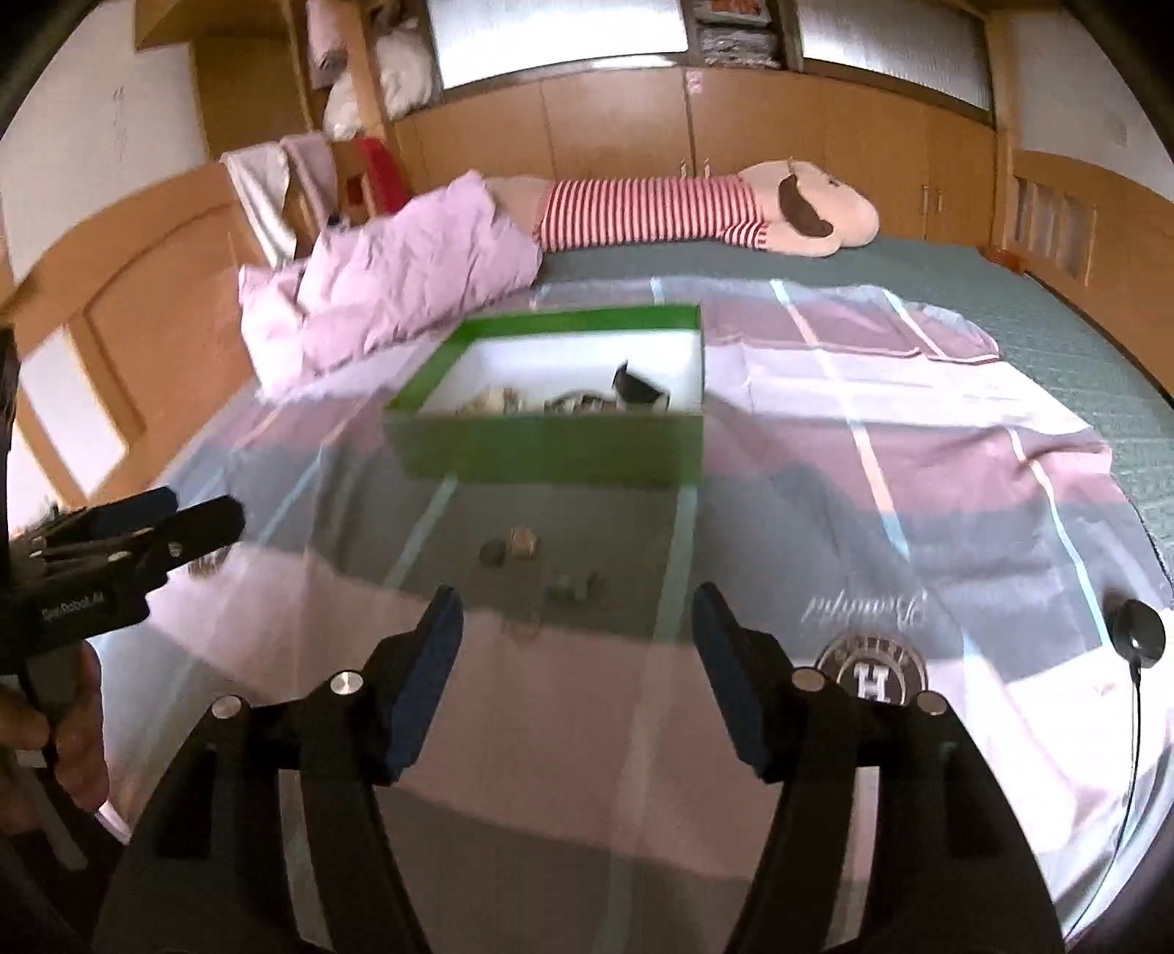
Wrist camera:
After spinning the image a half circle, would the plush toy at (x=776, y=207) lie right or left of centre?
Left.
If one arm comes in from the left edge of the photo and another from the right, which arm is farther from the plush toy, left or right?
Left.
